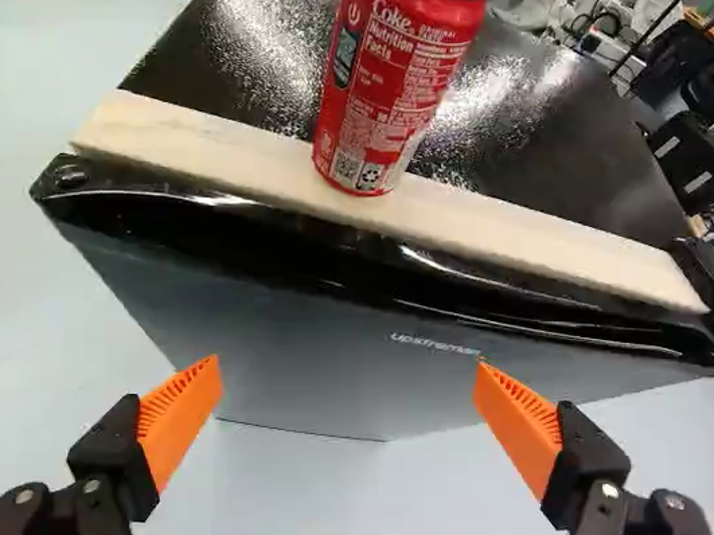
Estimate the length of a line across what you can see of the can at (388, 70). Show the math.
True size ≈ 5.5 cm
Edge pixels: (328, 56), (447, 85)
Apparent size = √((447 − 328)² + (85 − 56)²) = 122 px
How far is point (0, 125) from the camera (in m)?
1.079
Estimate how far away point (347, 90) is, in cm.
14.5
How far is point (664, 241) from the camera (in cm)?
26.5
